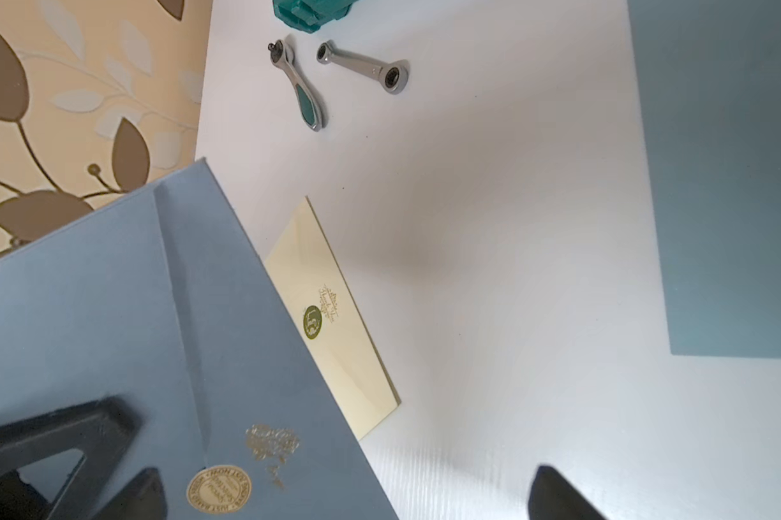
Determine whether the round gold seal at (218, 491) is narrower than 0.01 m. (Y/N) N.
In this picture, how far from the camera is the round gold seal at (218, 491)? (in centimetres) 17.2
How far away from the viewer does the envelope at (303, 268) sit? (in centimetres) 43.3
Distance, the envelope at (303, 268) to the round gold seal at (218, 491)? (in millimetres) 272
